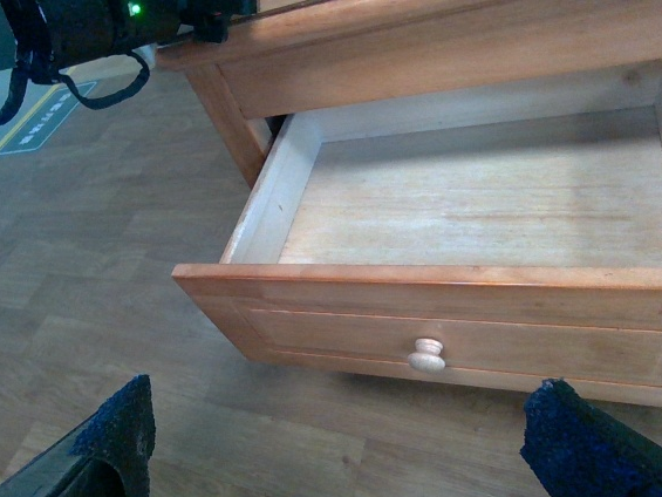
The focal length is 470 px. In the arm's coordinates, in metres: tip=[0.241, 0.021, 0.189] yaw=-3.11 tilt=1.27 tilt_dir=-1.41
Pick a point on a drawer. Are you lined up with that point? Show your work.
Drawer: pixel (424, 283)
Spot straight below the gripper: below the picture
Gap right in the picture ≈ 0.021 m
Gap up in the picture ≈ 0.132 m
Picture right, in the arm's axes = (cos(yaw), sin(yaw)) = (cos(-3.11), sin(-3.11)) = (-1.000, -0.032)
Picture up, in the arm's axes = (-sin(yaw), cos(yaw)) = (0.032, -1.000)
Move = gap right × picture right + gap up × picture up = 0.021 × (-1.000, -0.032) + 0.132 × (0.032, -1.000) = (-0.017, -0.133) m
Goal = tip + move = (0.241, 0.021) + (-0.017, -0.133) = (0.224, -0.112) m
Length of the move = √((-0.017)² + (-0.133)²) = 0.134 m
Lined up (within 0.02 m)? 0.134 ≥ 0.02, so no
